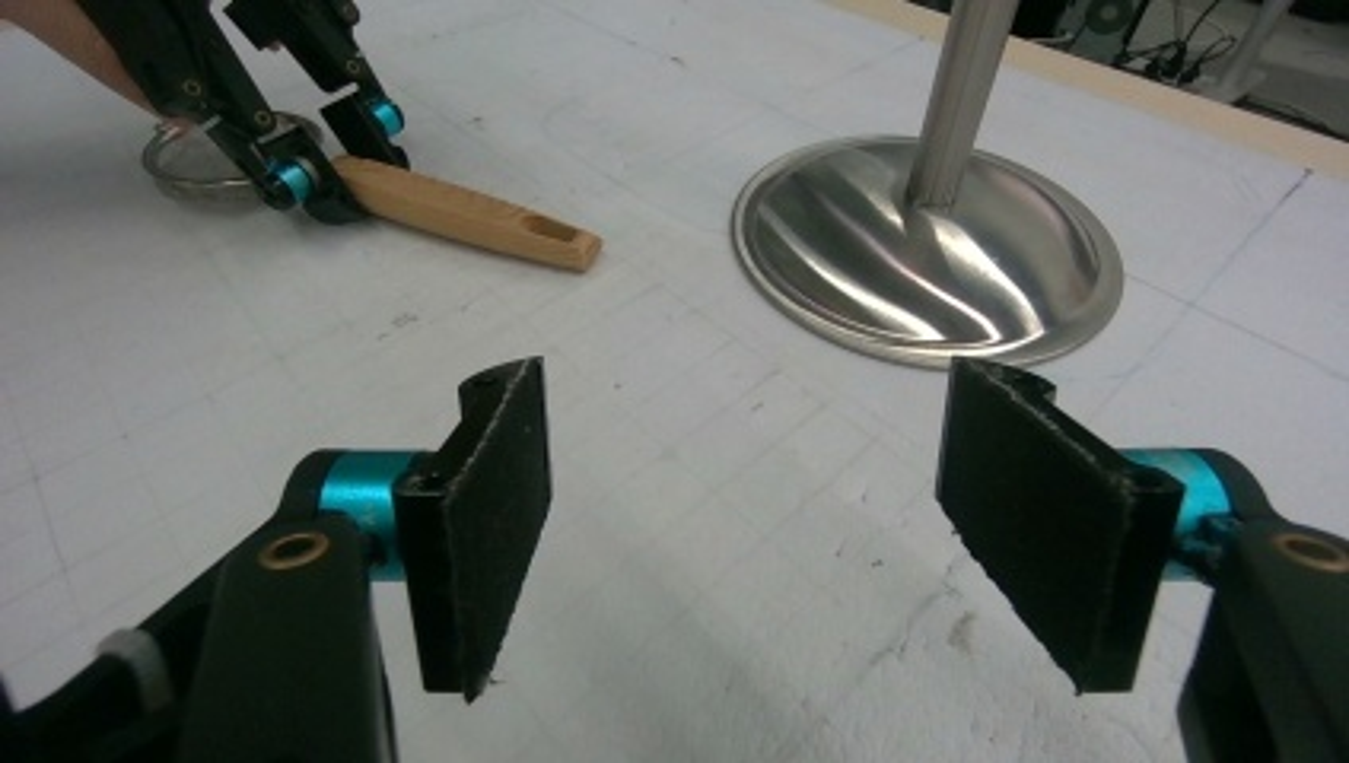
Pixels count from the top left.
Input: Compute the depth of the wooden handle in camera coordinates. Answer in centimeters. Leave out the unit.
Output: 26.8
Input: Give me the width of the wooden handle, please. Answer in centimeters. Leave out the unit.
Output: 2.0
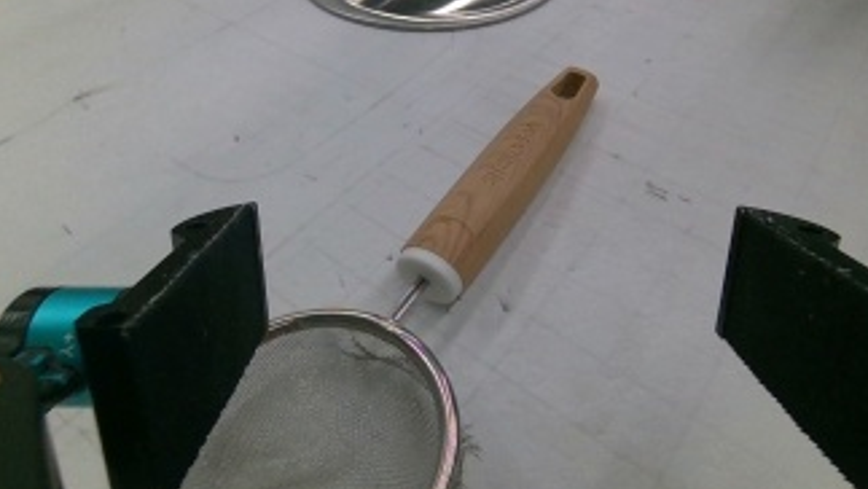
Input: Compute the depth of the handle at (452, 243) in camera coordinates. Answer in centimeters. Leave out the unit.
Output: 16.3
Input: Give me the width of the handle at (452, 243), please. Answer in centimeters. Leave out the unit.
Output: 2.1
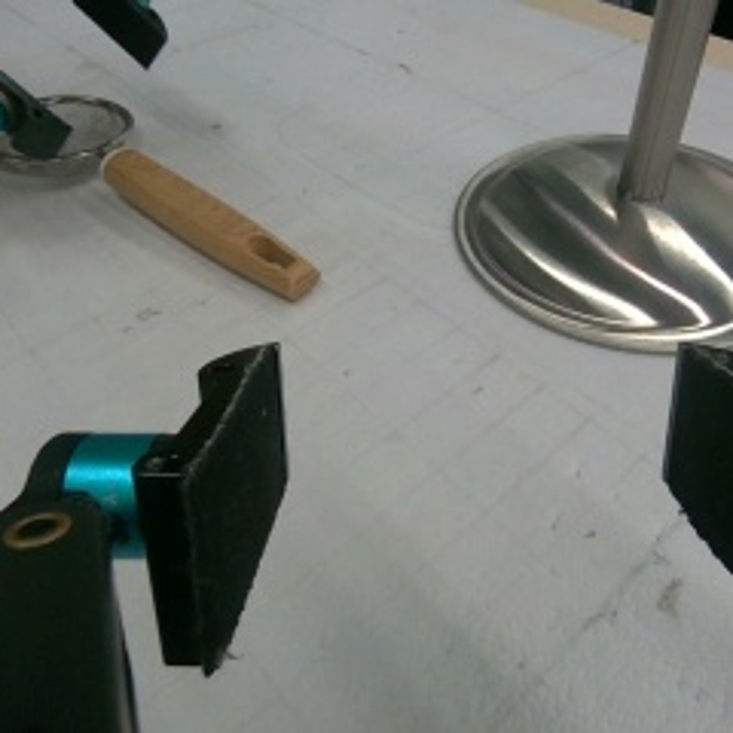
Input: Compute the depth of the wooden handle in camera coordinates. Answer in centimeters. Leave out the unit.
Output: 27.2
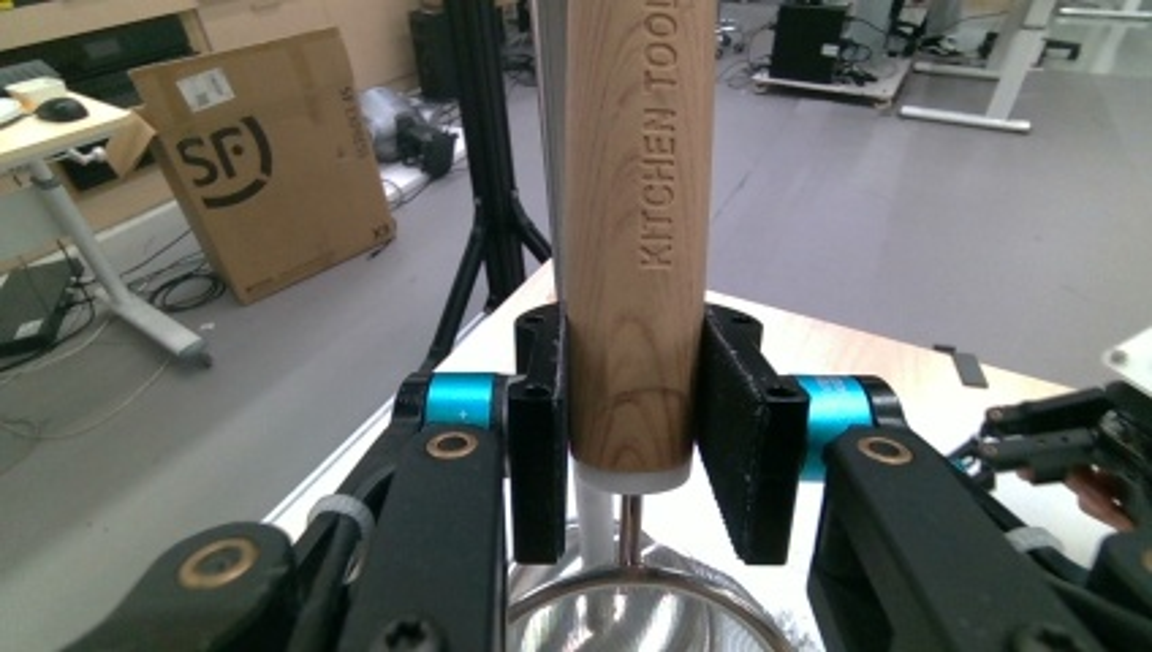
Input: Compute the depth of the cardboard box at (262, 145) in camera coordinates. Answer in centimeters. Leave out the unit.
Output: 151.4
